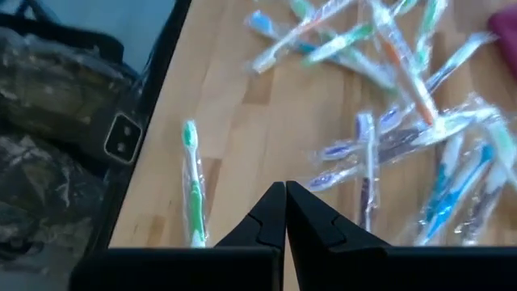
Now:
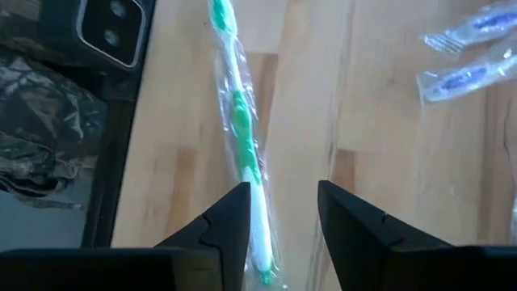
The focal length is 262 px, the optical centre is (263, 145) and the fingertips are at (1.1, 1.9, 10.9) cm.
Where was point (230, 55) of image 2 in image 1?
[192, 159]
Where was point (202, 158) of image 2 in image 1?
[168, 223]
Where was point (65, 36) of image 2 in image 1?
[97, 150]
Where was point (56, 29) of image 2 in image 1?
[93, 145]
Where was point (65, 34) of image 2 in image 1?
[96, 147]
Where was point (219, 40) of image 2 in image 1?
[186, 151]
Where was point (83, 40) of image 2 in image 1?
[106, 151]
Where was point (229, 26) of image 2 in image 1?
[193, 143]
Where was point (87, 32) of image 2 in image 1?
[108, 146]
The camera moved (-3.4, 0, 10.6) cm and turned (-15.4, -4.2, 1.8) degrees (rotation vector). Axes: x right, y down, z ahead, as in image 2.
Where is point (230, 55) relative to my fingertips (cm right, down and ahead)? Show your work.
Same point in image 1: (192, 159)
Lens distortion: small
With the camera's turn undone = (192, 159) rotated by (15.4, 4.2, -1.8) degrees = (210, 90)
Parallax in y = 90 - 55 = 35 px
Pixels from centre = 90 - 145 = -55 px
Depth = (focal length * move down - pixels from centre * move ahead) / parallax = (262 * 0 - (-55) * 10.6) / 35 = (0 - (-583)) / 35 = 583 / 35 = 16.7 cm
Right of the camera = (x - centre x) * depth / focal length = (230 - 263) * 16.7 / 262 = -2.1 cm
Down from the camera = (y - centre y) * depth / focal length = (55 - 145) * 16.7 / 262 = -5.7 cm
Offset = (right, down, depth) - fingertips = (-2.1, -5.7, 16.7) - (1.1, 1.9, 10.9) = (-3.2, -7.6, 5.8) cm
Would closing now pinch that exact spot? no
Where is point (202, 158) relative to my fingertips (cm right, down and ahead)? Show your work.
Same point in image 1: (168, 223)
Lens distortion: small
With the camera's turn undone = (168, 223) rotated by (15.4, 4.2, -1.8) degrees = (194, 152)
Parallax in x = 194 - 202 = -8 px, too small to triangulate
Estimated depth ~ 16.7 cm
Right of the camera = (x - centre x) * depth / focal length = (202 - 263) * 16.7 / 262 = -3.9 cm
Down from the camera = (y - centre y) * depth / focal length = (158 - 145) * 16.7 / 262 = 0.8 cm
Offset = (right, down, depth) - fingertips = (-3.9, 0.8, 16.7) - (1.1, 1.9, 10.9) = (-5.0, -1.1, 5.8) cm
Would closing now pinch that exact spot? no
